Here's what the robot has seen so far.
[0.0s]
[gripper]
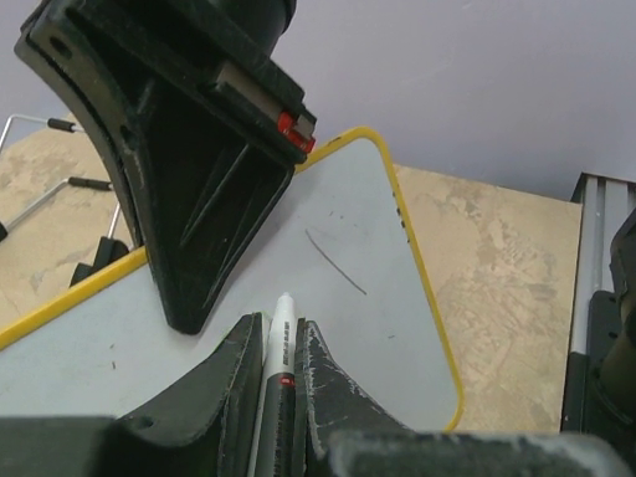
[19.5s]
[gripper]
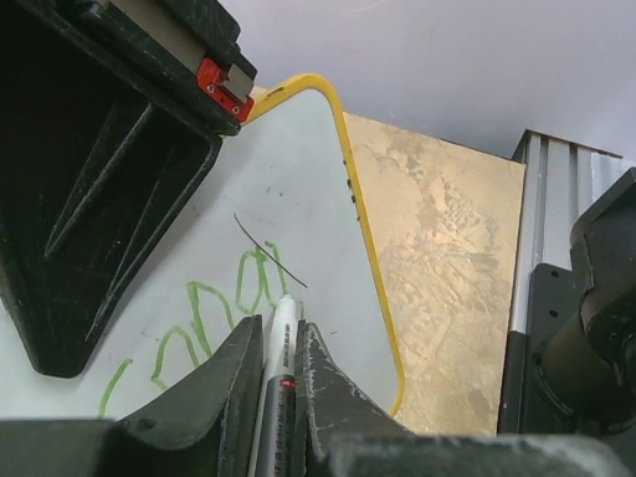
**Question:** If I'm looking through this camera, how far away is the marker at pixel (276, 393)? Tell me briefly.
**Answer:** Approximately 4.5 in.

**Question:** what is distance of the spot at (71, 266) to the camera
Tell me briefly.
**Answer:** The camera is 4.9 in from the spot at (71, 266).

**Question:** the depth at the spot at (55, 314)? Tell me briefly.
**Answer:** About 4.9 in from the camera.

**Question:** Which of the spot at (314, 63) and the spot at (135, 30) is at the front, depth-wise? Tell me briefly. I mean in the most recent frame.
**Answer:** The spot at (135, 30), it seems.

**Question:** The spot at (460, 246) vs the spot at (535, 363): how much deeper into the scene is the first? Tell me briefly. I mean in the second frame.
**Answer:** 3.4 in, approximately.

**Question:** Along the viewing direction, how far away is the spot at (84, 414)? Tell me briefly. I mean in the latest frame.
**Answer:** Roughly 5.6 in from the viewpoint.

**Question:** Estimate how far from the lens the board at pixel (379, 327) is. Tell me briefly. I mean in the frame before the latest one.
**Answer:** Its depth is about 10.8 in.

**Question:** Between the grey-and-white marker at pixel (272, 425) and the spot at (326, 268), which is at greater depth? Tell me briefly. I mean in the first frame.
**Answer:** That's the spot at (326, 268).

